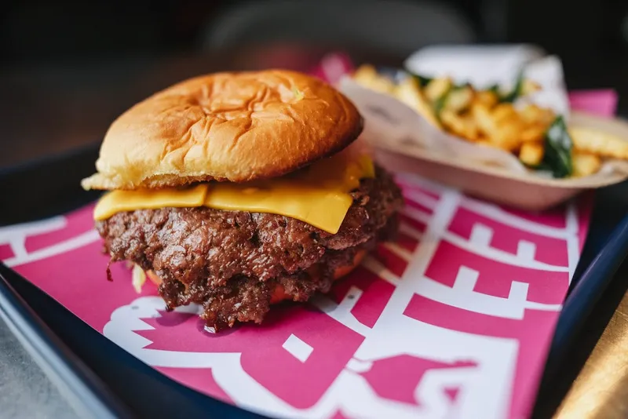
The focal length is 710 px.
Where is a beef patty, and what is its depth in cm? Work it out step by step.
Location: (247, 250)
Edge pixels: (113, 260), (393, 234)
Apparent size = √((393 - 113)² + (260 - 234)²) = 281 px
Actual size ≈ 11.2 cm
Distance from the camera = focal length × actual size / apparent size = 710 × 11.2 / 281 = 28.3 cm
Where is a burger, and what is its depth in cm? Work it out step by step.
Location: (242, 192)
Edge pixels: (84, 187), (397, 187)
Apparent size = 397 - 84 = 313 px
Actual size ≈ 12.5 cm
Distance from the camera = focal length × actual size / apparent size = 710 × 12.5 / 313 = 28.4 cm
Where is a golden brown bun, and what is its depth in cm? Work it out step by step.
Location: (225, 131)
Edge pixels: (100, 154), (355, 107)
Apparent size = √((355 - 100)² + (154 - 107)²) = 259 px
Actual size ≈ 10.3 cm
Distance from the camera = focal length × actual size / apparent size = 710 × 10.3 / 259 = 28.2 cm
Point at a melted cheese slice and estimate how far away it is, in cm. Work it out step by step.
Location: (266, 195)
Edge pixels: (94, 209), (372, 176)
Apparent size = √((372 - 94)² + (209 - 176)²) = 280 px
Actual size ≈ 11.3 cm
Distance from the camera = focal length × actual size / apparent size = 710 × 11.3 / 280 = 28.7 cm
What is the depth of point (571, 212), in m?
0.359
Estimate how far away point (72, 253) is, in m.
0.336
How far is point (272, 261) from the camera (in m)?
0.278
